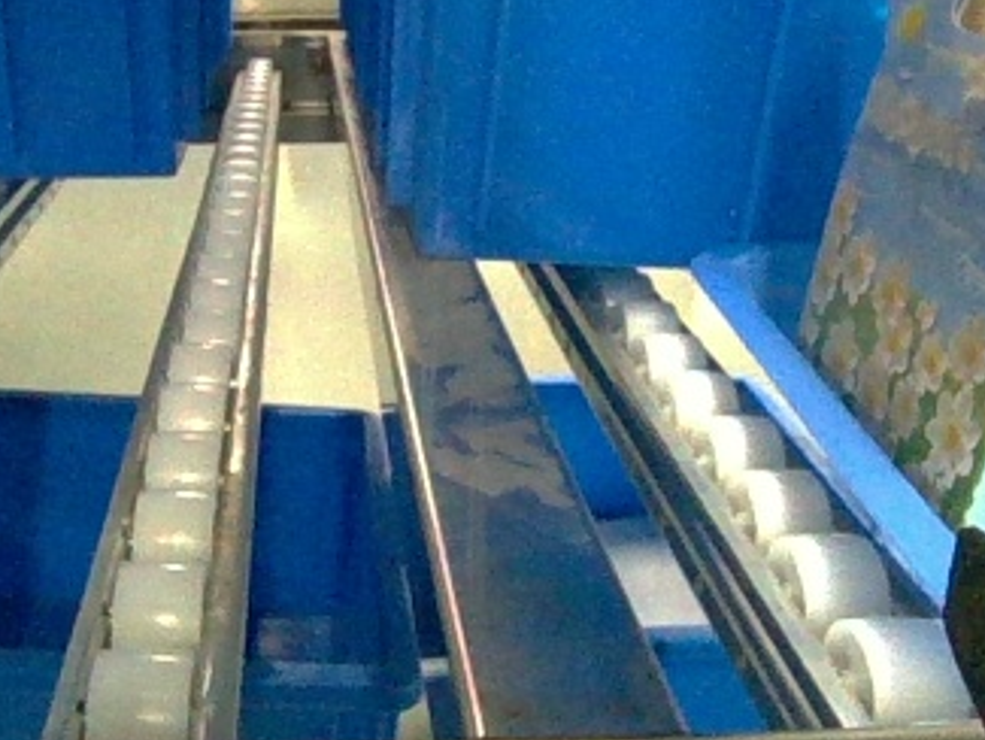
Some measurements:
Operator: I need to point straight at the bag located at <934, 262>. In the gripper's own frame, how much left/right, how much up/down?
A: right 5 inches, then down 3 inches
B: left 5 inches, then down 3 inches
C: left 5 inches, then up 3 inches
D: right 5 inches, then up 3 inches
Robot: A
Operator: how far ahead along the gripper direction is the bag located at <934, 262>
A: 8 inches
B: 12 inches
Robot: A
